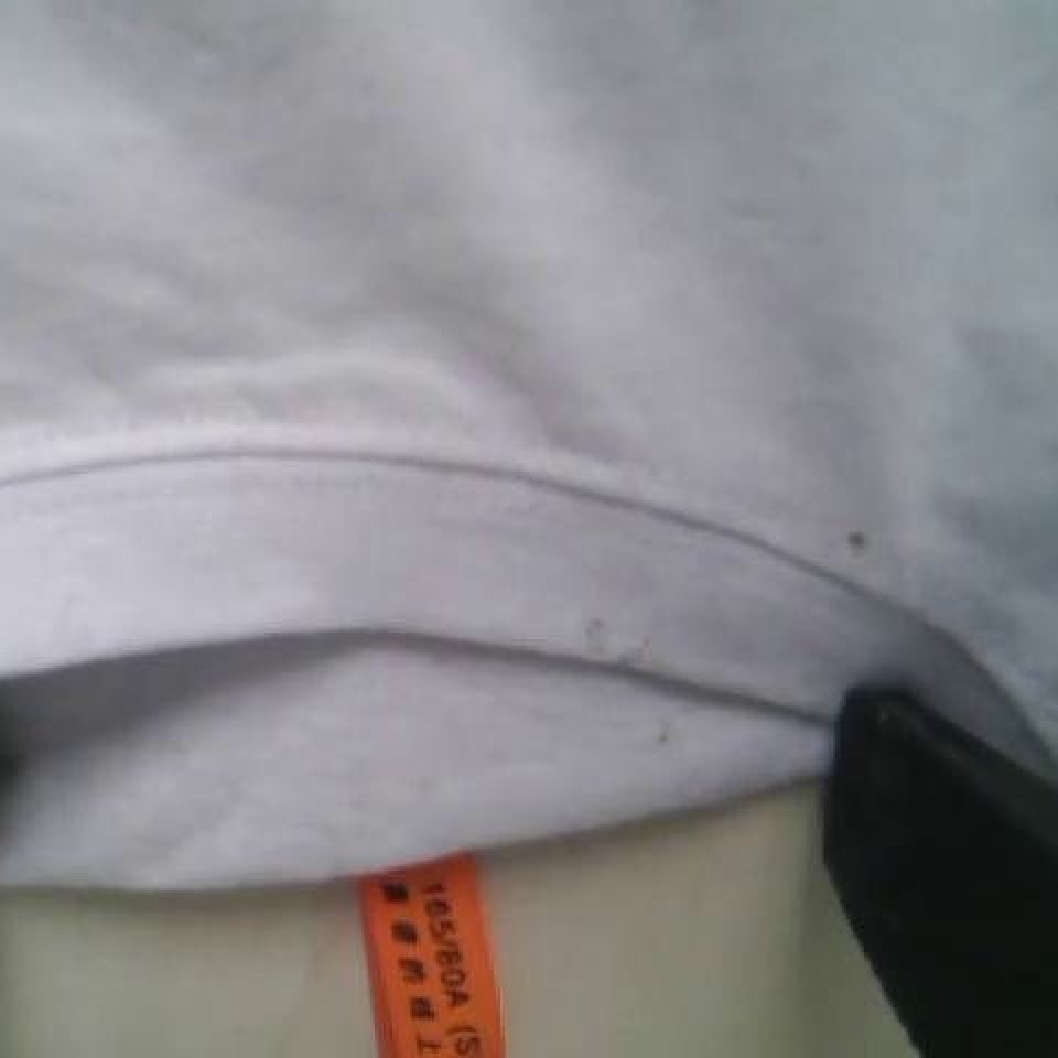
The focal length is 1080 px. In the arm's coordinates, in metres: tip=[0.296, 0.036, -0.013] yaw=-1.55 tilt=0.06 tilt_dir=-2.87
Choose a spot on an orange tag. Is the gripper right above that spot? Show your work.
Orange tag: at (433, 970)
Where the gripper would land: (416, 769)
Offset right in the picture ≈ 0.002 m
Offset up in the picture ≈ -0.020 m
Picture right, in the arm's axes = (cos(yaw), sin(yaw)) = (cos(-1.55), sin(-1.55)) = (0.021, -1.000)
Picture up, in the arm's axes = (-sin(yaw), cos(yaw)) = (1.000, 0.021)
Move = offset right × picture right + offset up × picture up = 0.002 × (0.021, -1.000) + (-0.020) × (1.000, 0.021) = (-0.020, -0.002) m
Goal = tip + move = (0.296, 0.036) + (-0.020, -0.002) = (0.276, 0.034) m
Length of the move = √((-0.020)² + (-0.002)²) = 0.02010 m
Lined up (within 0.02 m)? 0.02010 ≥ 0.02, so no
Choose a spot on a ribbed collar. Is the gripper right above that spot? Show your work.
Ribbed collar: at (364, 554)
Where the gripper would land: (416, 769)
Offset right in the picture ≈ -0.005 m
Offset up in the picture ≈ 0.031 m
Picture right, in the arm's axes = (cos(yaw), sin(yaw)) = (cos(-1.55), sin(-1.55)) = (0.021, -1.000)
Picture up, in the arm's axes = (-sin(yaw), cos(yaw)) = (1.000, 0.021)
Move = offset right × picture right + offset up × picture up = -0.005 × (0.021, -1.000) + 0.031 × (1.000, 0.021) = (0.031, 0.006) m
Goal = tip + move = (0.296, 0.036) + (0.031, 0.006) = (0.327, 0.042) m
Length of the move = √(0.031² + 0.006²) = 0.032 m
Lined up (within 0.02 m)? 0.032 ≥ 0.02, so no
